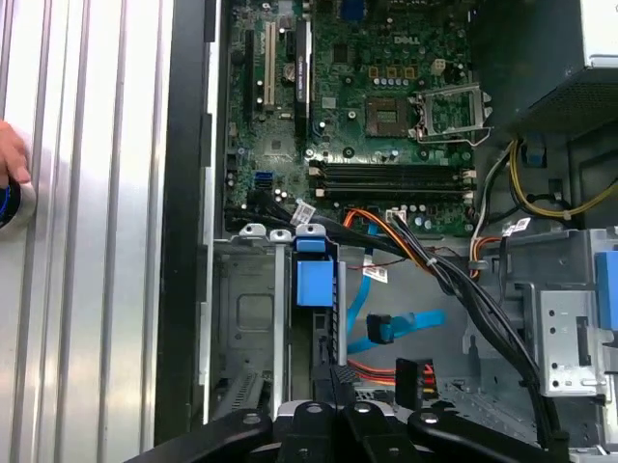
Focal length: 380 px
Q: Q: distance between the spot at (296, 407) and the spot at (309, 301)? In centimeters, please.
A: approximately 10.5 cm
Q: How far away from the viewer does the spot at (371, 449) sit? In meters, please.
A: approximately 0.095 m
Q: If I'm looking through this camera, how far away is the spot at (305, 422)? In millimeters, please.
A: approximately 108 mm
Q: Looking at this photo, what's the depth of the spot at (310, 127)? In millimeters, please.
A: approximately 375 mm
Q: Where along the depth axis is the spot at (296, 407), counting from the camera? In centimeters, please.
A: approximately 11.9 cm
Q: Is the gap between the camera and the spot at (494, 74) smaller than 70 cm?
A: yes
